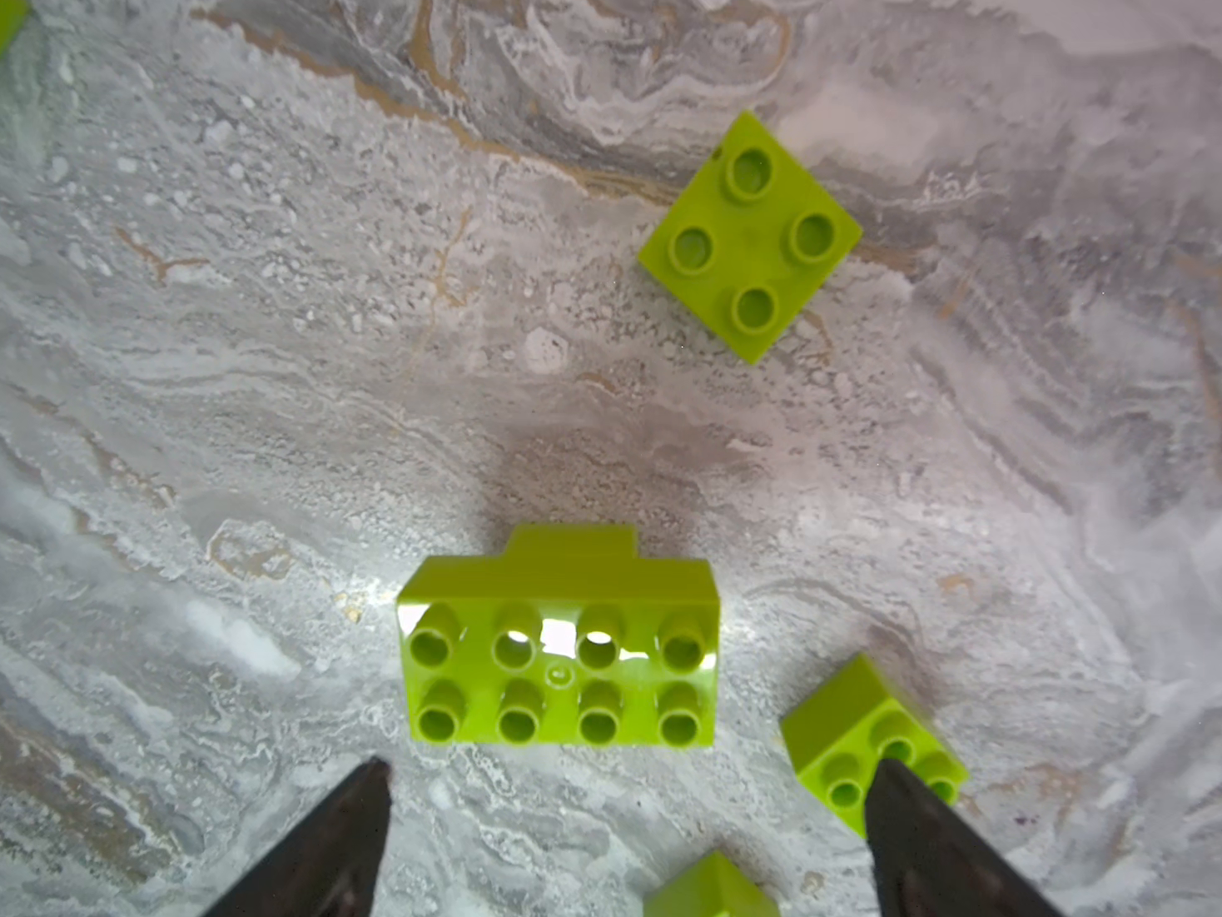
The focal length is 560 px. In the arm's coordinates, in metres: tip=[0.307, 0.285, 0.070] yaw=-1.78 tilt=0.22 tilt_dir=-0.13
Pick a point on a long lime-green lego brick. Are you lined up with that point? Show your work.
Long lime-green lego brick: at (560, 640)
Spot straight below the gripper: (623, 722)
Error right in the image ≈ -0.013 m
Error up in the image ≈ 0.016 m
Image right, in the arm's axes = (cos(yaw), sin(yaw)) = (cos(-1.78), sin(-1.78)) = (-0.208, -0.978)
Image up, in the arm's axes = (-sin(yaw), cos(yaw)) = (0.978, -0.208)
Move = error right × image right + error up × image up = -0.013 × (-0.208, -0.978) + 0.016 × (0.978, -0.208) = (0.018, 0.009) m
Target = tip + move = (0.307, 0.285) + (0.018, 0.009) = (0.325, 0.294) m
Length of the move = √(0.018² + 0.009²) = 0.02012 m
Lined up (within 0.02 m)? 0.02012 ≥ 0.02, so no
